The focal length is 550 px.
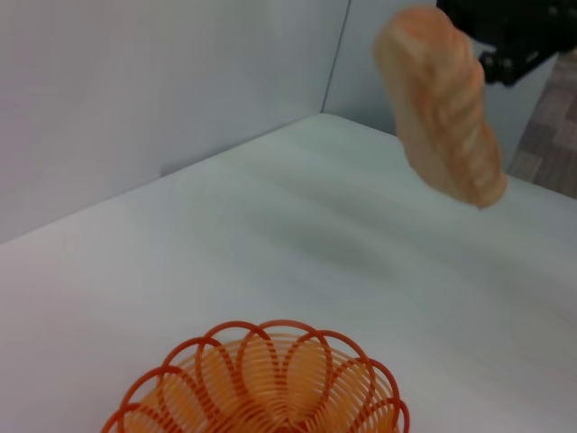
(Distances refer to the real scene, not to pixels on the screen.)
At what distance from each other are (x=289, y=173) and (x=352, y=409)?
1.181 feet

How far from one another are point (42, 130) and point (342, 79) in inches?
20.56

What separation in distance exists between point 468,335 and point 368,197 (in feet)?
0.74

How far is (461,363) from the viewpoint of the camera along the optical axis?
0.40 meters

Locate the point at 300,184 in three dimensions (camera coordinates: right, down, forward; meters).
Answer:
(0.021, -0.039, 0.618)

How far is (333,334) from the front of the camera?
1.098ft

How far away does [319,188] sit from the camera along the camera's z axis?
2.026 feet

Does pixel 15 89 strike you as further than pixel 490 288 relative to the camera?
No

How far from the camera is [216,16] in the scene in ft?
1.75

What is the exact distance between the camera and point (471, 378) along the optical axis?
1.278 feet

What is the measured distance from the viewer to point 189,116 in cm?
56.6

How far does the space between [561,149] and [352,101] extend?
1.59 metres

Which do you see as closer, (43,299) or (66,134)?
(43,299)

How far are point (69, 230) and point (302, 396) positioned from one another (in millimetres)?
248

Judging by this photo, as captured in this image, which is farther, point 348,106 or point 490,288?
point 348,106

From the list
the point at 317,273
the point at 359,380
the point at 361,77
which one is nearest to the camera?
the point at 359,380

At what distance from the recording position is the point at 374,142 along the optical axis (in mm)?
790

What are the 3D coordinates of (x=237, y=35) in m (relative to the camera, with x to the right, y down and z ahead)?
(-0.047, -0.192, 0.578)

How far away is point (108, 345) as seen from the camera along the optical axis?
1.164 feet

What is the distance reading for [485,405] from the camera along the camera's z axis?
37.0cm

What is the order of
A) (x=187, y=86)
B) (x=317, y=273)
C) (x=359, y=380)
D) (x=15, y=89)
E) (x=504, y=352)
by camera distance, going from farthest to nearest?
1. (x=187, y=86)
2. (x=317, y=273)
3. (x=504, y=352)
4. (x=15, y=89)
5. (x=359, y=380)

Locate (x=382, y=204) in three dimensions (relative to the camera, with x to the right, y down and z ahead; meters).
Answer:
(0.112, -0.017, 0.612)

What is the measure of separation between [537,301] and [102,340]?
0.37 metres
